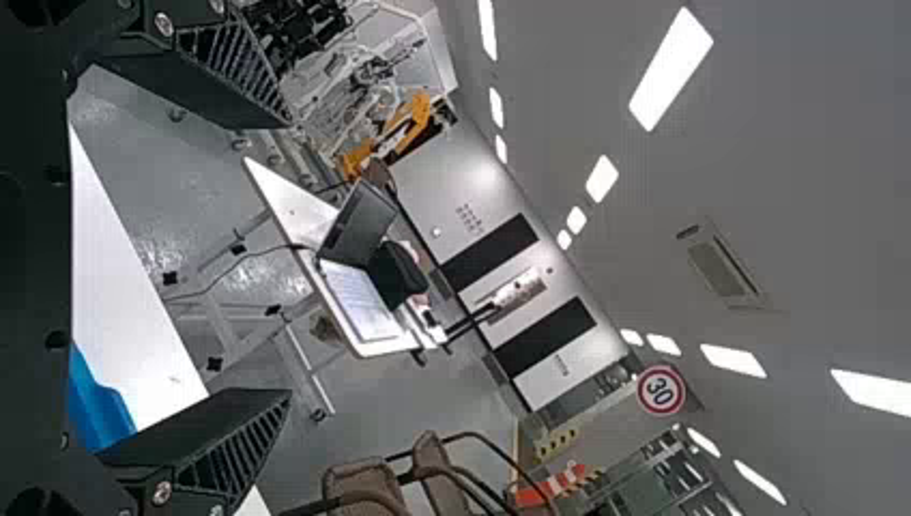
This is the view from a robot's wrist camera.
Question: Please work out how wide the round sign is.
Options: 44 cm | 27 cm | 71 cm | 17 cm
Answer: 44 cm

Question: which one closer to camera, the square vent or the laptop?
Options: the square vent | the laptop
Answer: the laptop

